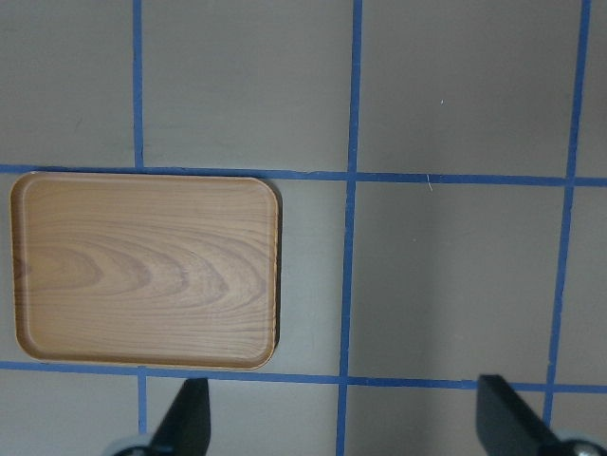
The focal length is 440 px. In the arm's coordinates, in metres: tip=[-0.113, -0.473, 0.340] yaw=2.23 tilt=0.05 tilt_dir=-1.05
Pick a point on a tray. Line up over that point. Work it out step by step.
Tray: pixel (139, 270)
Going straight down, the gripper lands at: (331, 249)
Gap right in the picture ≈ -0.225 m
Gap up in the picture ≈ -0.024 m
Picture right, in the arm's axes = (cos(yaw), sin(yaw)) = (cos(2.23), sin(2.23)) = (-0.612, 0.790)
Picture up, in the arm's axes = (-sin(yaw), cos(yaw)) = (-0.790, -0.612)
Move = gap right × picture right + gap up × picture up = -0.225 × (-0.612, 0.790) + (-0.024) × (-0.790, -0.612) = (0.157, -0.163) m
Target = tip + move = (-0.113, -0.473) + (0.157, -0.163) = (0.044, -0.636) m
Distance to move = √(0.157² + (-0.163)²) = 0.226 m
Lined up to begin with (within 0.02 m)? 0.226 ≥ 0.02, so no
